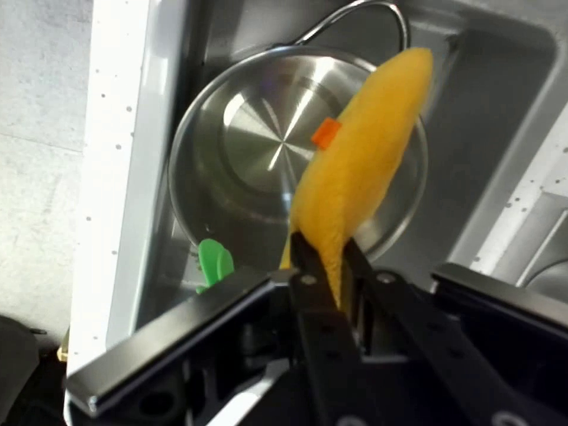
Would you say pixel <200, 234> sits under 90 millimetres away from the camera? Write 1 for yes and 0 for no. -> 0
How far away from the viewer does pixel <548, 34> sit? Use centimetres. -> Estimated at 18.5 centimetres.
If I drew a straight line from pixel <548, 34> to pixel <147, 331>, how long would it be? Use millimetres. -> I get 191 millimetres.
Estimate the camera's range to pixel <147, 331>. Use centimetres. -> I'd say 10.2 centimetres.
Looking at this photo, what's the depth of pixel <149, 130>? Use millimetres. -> About 191 millimetres.
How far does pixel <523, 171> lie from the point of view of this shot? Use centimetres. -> That's 21.6 centimetres.
